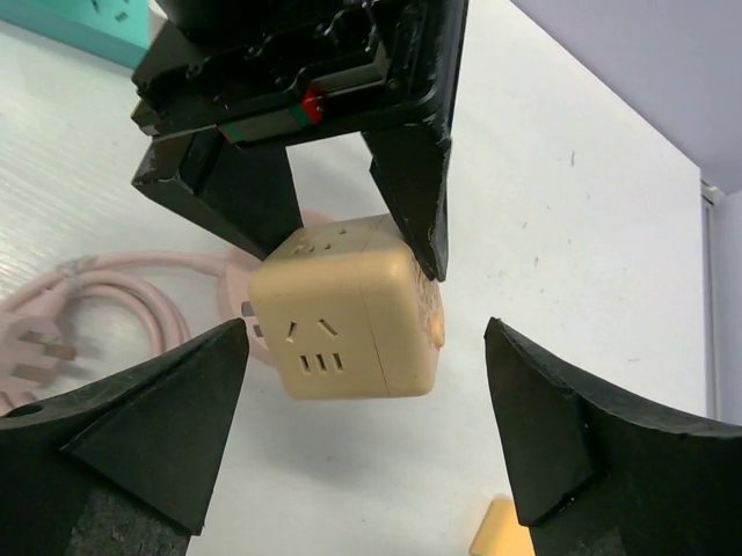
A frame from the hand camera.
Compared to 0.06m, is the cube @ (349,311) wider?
yes
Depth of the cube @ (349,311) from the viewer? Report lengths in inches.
5.9in
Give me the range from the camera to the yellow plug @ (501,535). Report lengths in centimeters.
30.4cm
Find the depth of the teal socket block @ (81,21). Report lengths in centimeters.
26.8cm
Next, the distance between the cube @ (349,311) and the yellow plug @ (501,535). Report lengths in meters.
0.243m
